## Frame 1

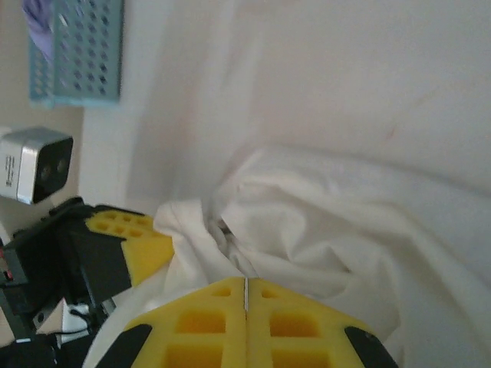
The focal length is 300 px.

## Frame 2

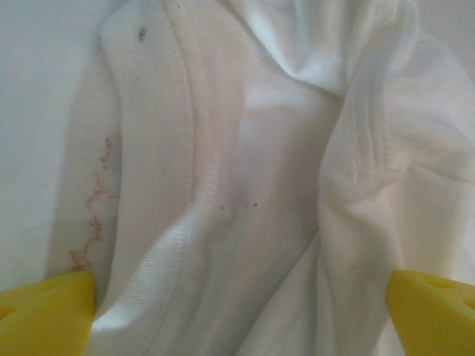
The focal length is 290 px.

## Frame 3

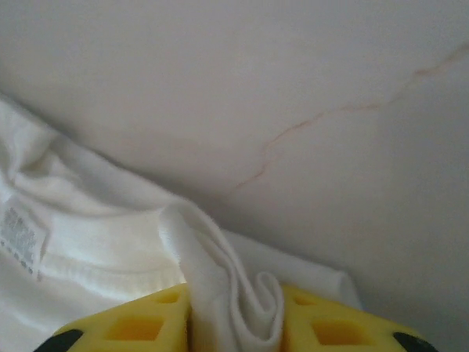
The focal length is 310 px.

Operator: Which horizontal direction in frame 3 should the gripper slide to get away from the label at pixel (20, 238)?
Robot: right
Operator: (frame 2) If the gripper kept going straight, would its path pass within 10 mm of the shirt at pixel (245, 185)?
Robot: no
